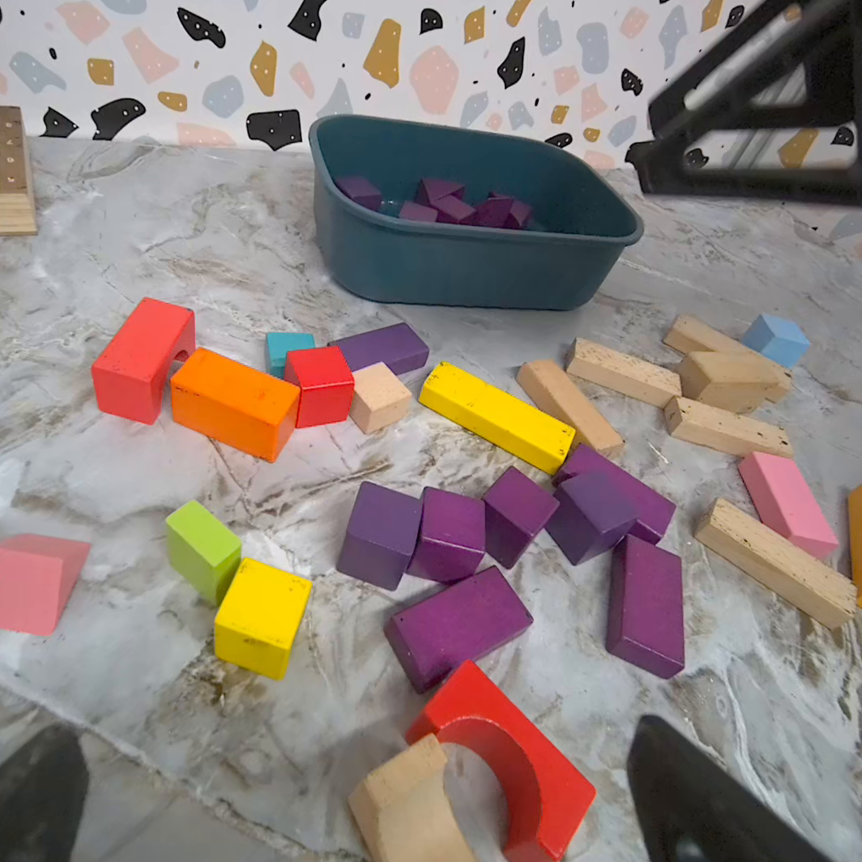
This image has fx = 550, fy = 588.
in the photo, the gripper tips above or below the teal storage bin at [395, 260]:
below
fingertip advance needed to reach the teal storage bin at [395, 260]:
30.4cm
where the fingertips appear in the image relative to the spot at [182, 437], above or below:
below
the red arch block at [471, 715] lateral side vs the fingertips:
right
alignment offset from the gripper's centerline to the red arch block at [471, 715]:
right 3.9cm, then down 7.8cm
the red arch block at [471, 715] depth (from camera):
18.9cm
